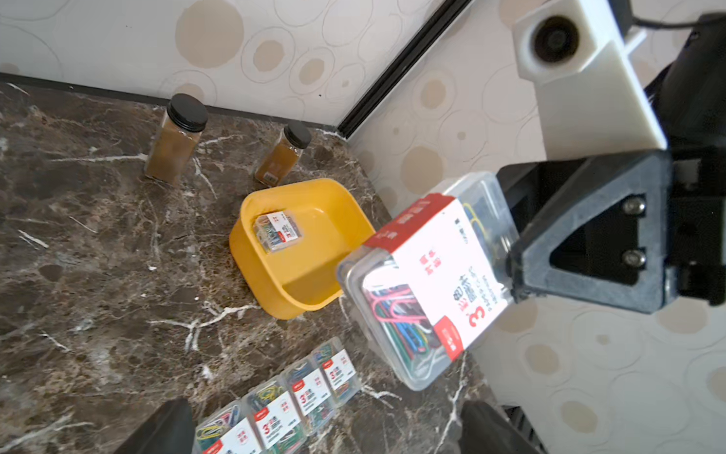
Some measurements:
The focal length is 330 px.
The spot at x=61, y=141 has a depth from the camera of 33 cm.
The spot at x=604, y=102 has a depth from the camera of 17 cm.
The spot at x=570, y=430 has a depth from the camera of 70 cm.
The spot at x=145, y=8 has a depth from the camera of 39 cm.
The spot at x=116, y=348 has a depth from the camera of 28 cm.
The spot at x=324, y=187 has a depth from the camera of 55 cm.
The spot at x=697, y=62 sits 16 cm from the camera.
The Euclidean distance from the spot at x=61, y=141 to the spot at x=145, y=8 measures 19 cm.
